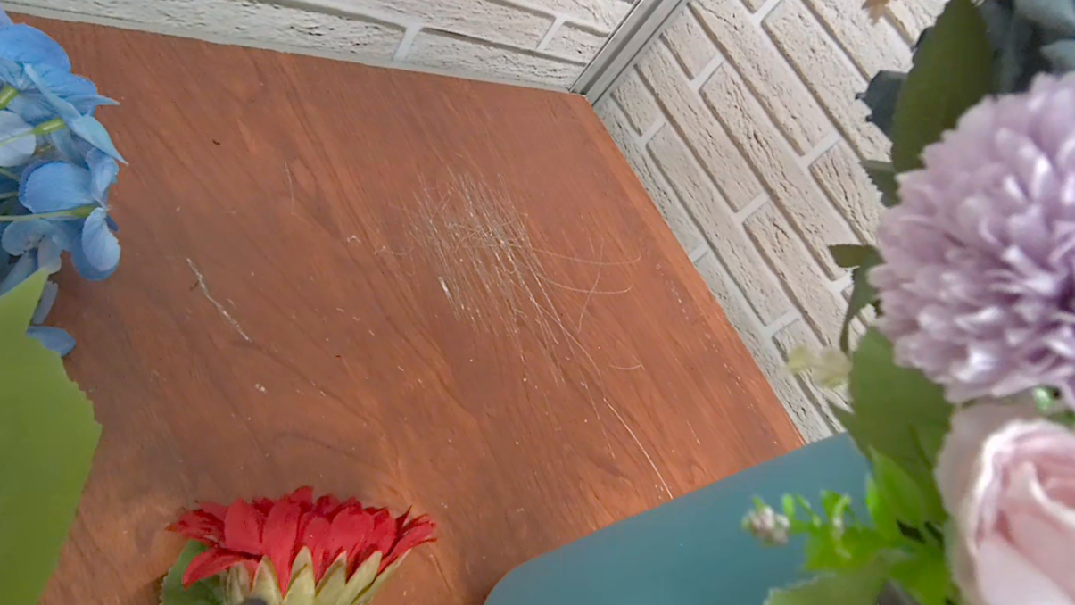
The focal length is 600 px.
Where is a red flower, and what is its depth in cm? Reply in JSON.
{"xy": [308, 551], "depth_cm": 21.6}
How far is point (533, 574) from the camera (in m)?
0.292
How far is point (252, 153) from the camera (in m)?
0.377
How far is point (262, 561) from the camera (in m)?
0.213
